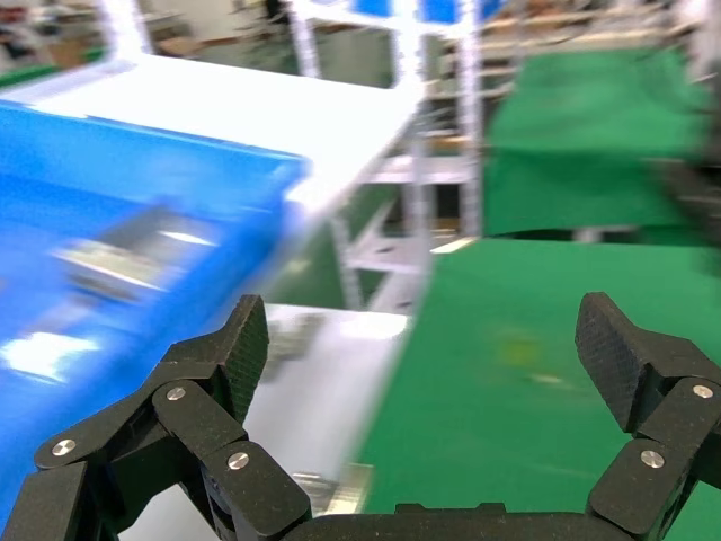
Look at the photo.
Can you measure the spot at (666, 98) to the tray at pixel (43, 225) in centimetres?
Roughly 160.8 centimetres in a straight line.
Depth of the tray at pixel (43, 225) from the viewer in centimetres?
The depth is 41.7 centimetres.
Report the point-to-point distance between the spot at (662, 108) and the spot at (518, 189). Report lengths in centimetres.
About 50.0 centimetres.
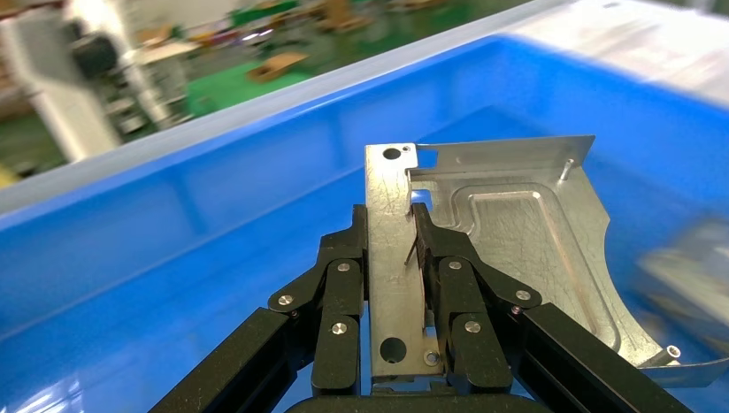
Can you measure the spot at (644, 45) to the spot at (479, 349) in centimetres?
Roughly 59.4 centimetres in a straight line.
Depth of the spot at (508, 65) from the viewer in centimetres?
The depth is 36.8 centimetres.
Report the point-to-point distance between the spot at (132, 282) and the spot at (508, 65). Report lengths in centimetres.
About 37.4 centimetres.
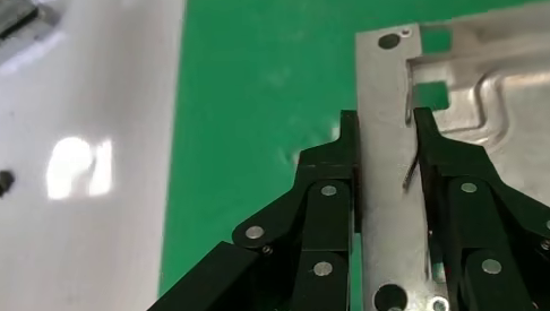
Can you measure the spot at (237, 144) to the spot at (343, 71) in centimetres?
Roughly 6.6 centimetres in a straight line.
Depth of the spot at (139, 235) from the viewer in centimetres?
The depth is 45.6 centimetres.
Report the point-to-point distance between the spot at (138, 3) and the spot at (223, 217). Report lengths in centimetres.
About 36.4 centimetres.
